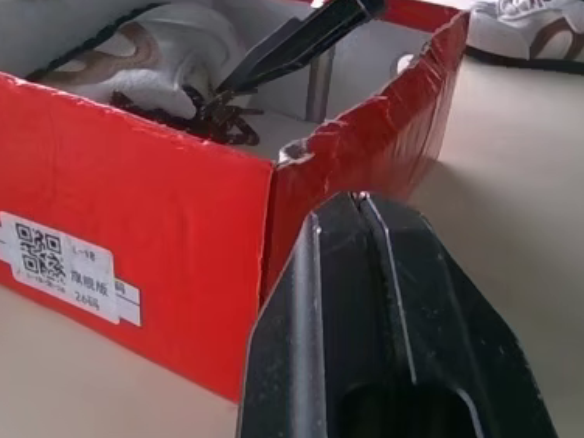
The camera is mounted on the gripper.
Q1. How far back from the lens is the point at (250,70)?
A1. approximately 10.4 in

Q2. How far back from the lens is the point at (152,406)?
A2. approximately 7.1 in

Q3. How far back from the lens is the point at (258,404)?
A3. approximately 2.5 in

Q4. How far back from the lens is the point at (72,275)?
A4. approximately 7.6 in

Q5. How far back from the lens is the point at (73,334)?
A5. approximately 7.8 in

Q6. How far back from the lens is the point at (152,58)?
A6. approximately 9.7 in

